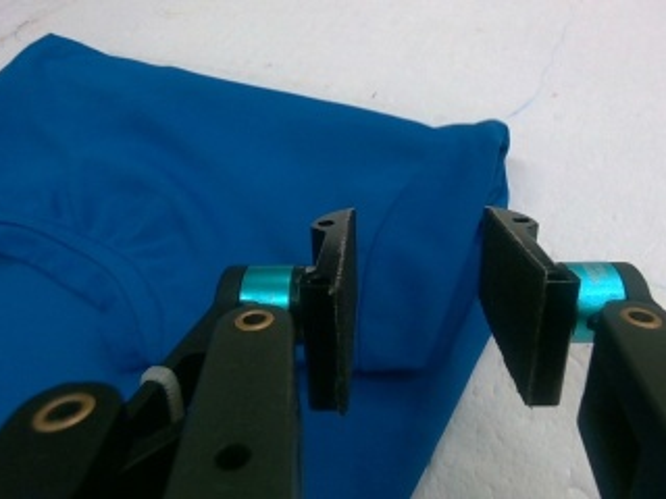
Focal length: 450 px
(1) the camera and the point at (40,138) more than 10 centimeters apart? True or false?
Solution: true
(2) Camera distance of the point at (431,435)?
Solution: approximately 12.9 centimeters
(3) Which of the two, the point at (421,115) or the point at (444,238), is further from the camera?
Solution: the point at (421,115)
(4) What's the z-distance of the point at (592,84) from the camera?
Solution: approximately 19.8 centimeters
